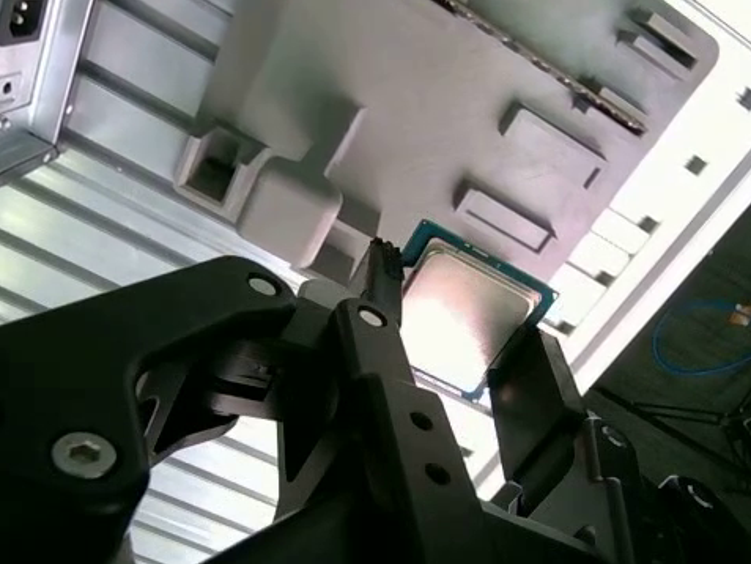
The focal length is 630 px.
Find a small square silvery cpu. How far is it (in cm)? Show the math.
Pixel: (466, 303)
Edge pixels: (424, 373), (489, 256)
Apparent size = sqrt((489 - 424)^2 + (373 - 256)^2) = 134 px
True size ≈ 3.3 cm
Depth = focal length * true size / apparent size = 630 * 3.3 / 134 = 15.5 cm
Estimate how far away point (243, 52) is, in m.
0.312
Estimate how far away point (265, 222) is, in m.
0.212
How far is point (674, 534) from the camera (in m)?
0.099
